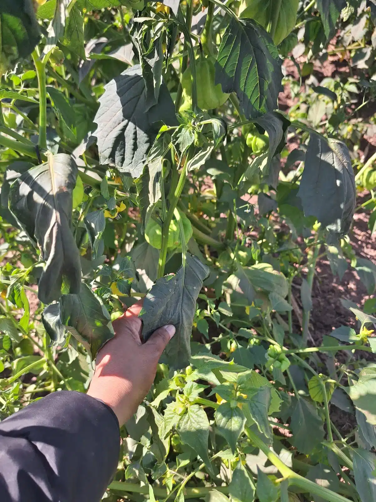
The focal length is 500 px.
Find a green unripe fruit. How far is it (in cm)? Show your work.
Position in the image: (203, 86)
Opposite edges: (201, 55), (203, 109)
Span in the image = √((203 − 201)² + (109 − 55)²) = 54 px
Physical span ≈ 4.7 cm
Depth = focal length × physical span / span in the image = 500 × 4.7 / 54 = 43.5 cm
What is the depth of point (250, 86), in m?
0.388
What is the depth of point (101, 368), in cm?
43.9
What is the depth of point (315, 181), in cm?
43.5
